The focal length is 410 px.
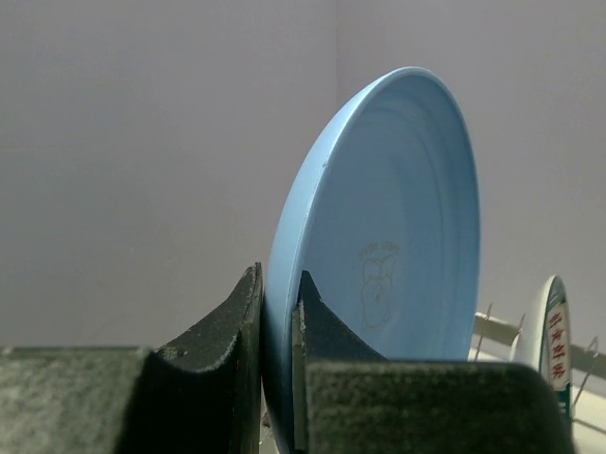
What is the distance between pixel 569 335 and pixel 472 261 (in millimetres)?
178

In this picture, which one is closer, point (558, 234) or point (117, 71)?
point (117, 71)

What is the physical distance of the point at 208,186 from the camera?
1.614 ft

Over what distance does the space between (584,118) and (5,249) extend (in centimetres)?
66.2

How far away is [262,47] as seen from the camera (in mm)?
515

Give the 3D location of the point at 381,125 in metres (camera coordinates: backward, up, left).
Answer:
(-0.173, 0.043, -0.033)

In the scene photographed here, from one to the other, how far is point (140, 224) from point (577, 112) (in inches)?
22.10

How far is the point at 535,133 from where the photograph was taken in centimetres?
57.3

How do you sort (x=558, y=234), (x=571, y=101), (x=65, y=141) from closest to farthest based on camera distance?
(x=65, y=141)
(x=571, y=101)
(x=558, y=234)

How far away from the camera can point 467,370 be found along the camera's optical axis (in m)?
0.034

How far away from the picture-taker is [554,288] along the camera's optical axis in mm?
293

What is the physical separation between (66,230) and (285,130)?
335mm

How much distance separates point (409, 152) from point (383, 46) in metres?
0.501

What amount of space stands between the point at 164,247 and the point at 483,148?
0.484 m

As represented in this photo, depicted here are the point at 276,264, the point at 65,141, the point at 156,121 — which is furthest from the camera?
the point at 156,121

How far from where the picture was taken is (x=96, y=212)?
14.72 inches

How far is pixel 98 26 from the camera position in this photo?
0.339 metres

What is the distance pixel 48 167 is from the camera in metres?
0.329

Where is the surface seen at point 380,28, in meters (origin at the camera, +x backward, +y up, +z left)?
(-0.618, 0.304, -0.119)

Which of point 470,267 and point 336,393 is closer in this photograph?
point 336,393

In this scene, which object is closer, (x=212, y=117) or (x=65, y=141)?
(x=65, y=141)

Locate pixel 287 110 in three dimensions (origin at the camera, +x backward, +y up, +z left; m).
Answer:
(-0.589, 0.170, 0.023)

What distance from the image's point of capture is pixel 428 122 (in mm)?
193
